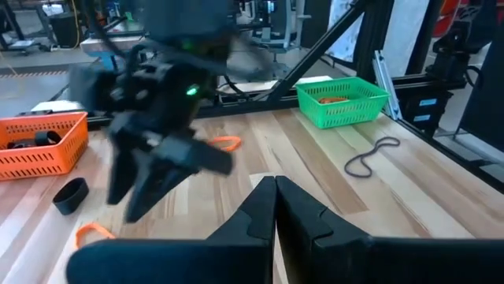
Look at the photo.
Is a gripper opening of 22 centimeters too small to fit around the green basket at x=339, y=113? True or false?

false

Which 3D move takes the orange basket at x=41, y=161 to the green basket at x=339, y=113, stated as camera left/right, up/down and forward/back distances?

right 46.1 centimeters, up 8.0 centimeters, forward 10.8 centimeters

